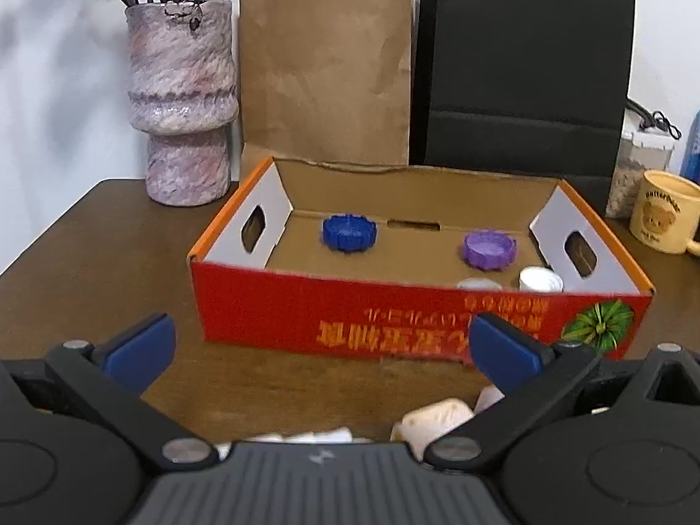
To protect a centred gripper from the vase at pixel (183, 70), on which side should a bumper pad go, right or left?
left
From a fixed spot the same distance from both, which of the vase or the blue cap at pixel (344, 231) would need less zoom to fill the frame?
the vase
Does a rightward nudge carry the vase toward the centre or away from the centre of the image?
toward the centre
